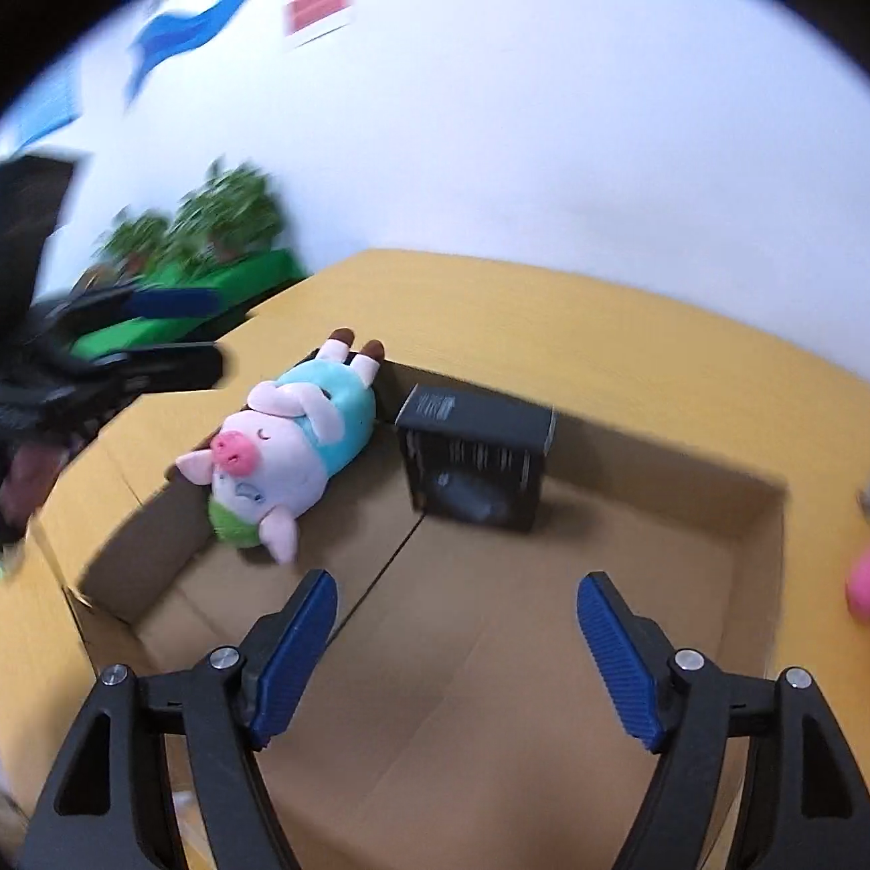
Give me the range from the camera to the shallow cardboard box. roughly 21.4 cm
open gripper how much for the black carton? roughly 9.7 cm
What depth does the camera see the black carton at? roughly 26.8 cm
